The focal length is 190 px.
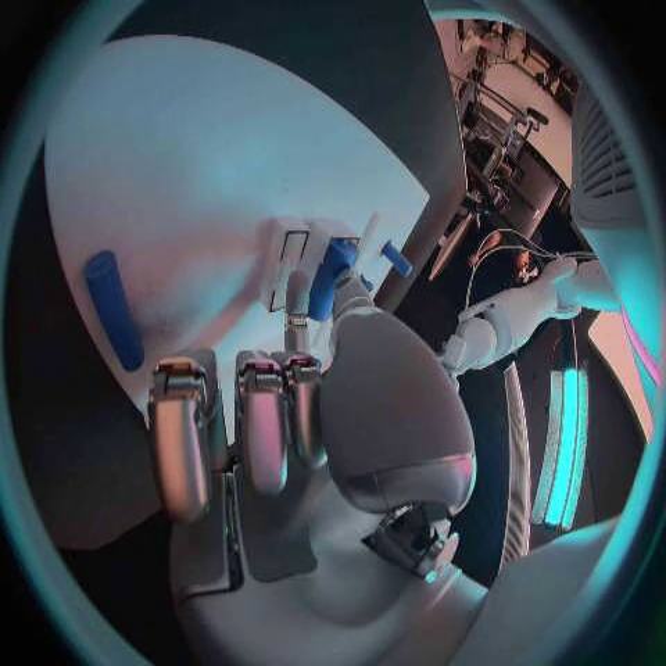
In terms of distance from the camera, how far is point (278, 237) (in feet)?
0.349

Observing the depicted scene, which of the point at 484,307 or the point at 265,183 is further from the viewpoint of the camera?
the point at 484,307

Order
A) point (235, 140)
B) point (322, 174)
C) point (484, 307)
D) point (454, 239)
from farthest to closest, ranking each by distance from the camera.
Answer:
point (454, 239) → point (484, 307) → point (322, 174) → point (235, 140)

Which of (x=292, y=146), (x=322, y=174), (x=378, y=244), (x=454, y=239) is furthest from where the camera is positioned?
(x=454, y=239)

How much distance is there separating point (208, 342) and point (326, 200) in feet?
0.393

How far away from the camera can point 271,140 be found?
72 mm

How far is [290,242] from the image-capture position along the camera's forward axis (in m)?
0.109

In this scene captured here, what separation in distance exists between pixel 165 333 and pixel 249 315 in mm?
64

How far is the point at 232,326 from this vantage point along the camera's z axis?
132 mm

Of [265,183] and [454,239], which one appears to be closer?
[265,183]

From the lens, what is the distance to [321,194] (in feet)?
0.384

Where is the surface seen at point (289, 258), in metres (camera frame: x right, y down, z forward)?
(-0.025, -0.039, 0.117)

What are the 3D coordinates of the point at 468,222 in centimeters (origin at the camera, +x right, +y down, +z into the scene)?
(113.4, -71.3, 115.4)

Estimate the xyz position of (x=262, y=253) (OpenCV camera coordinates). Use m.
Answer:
(-0.042, -0.042, 0.113)

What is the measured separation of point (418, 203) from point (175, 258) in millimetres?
299

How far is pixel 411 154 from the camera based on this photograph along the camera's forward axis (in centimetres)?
15.2

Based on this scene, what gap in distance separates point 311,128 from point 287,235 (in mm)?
53

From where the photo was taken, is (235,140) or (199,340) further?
(199,340)

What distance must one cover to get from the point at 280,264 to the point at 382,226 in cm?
14.5

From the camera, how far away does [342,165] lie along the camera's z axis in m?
0.111

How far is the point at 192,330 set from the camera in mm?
104

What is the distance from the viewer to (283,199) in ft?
0.326
